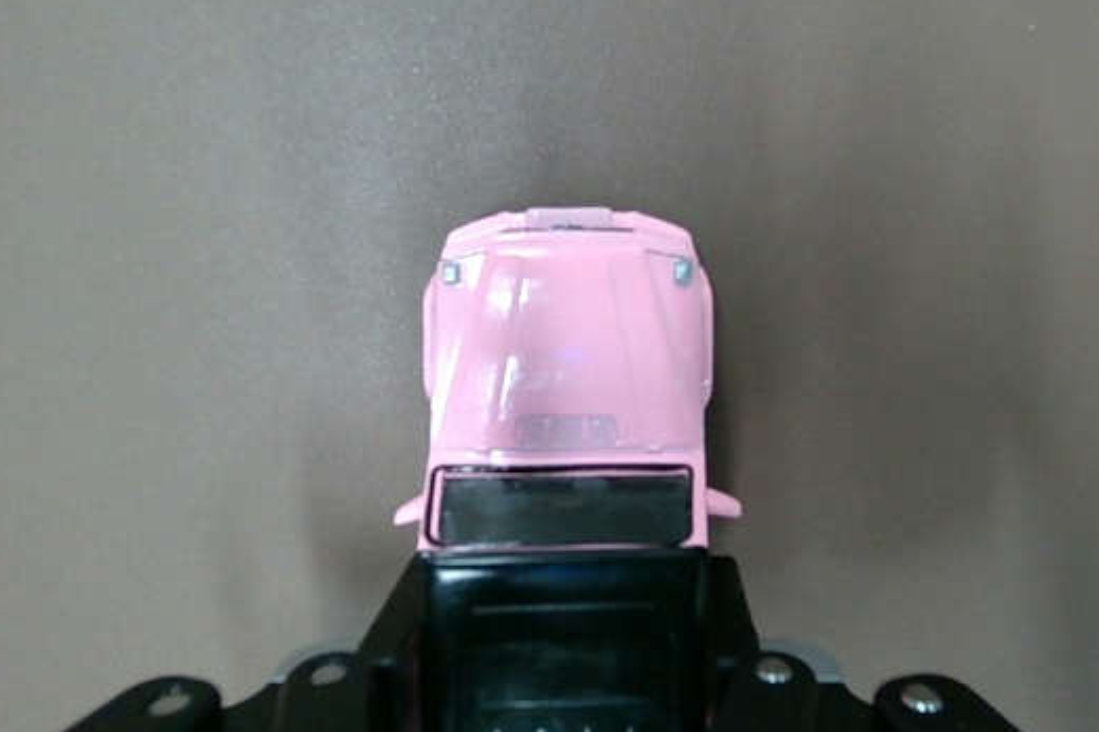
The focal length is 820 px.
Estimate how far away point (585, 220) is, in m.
0.142
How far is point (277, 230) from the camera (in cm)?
16.3
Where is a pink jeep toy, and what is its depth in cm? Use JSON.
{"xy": [566, 315], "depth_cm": 13.2}
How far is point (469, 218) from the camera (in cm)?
16.4
